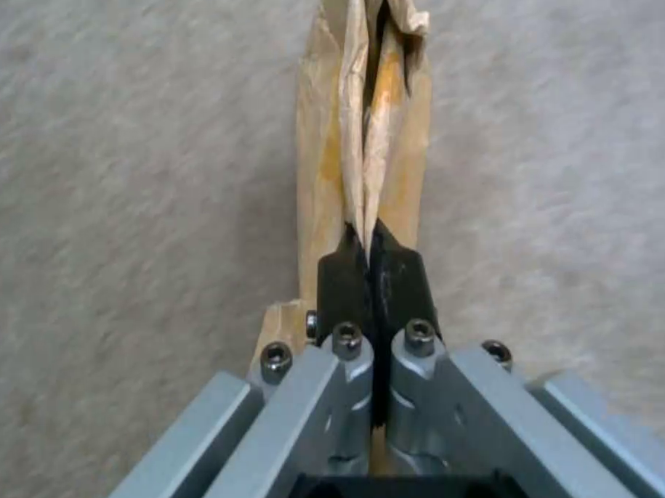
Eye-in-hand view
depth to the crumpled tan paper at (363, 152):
13 cm
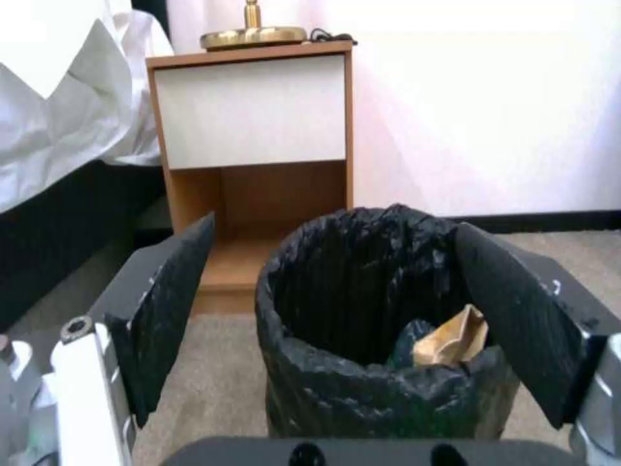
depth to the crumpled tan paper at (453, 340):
33 cm
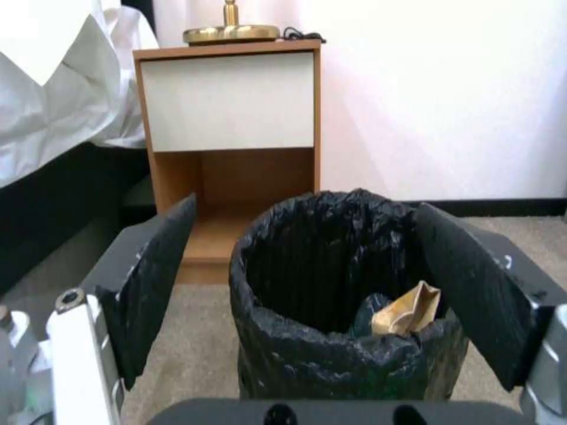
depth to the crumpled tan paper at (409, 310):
34 cm
